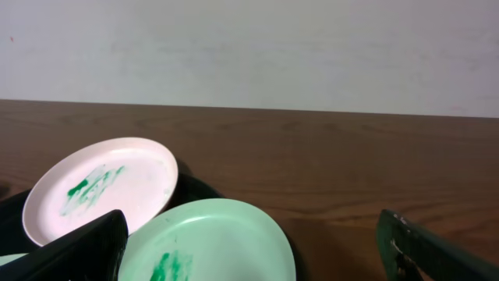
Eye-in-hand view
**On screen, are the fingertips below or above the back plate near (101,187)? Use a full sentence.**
In the shot, the fingertips are below the back plate near (101,187).

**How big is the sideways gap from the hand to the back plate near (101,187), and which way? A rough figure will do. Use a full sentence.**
To line the gripper up with the back plate near (101,187), it needs to move 20 cm left.

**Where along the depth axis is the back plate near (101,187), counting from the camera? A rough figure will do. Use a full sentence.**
In camera coordinates, the back plate near (101,187) has a depth of 34 cm.

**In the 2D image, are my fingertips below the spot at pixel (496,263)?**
No.

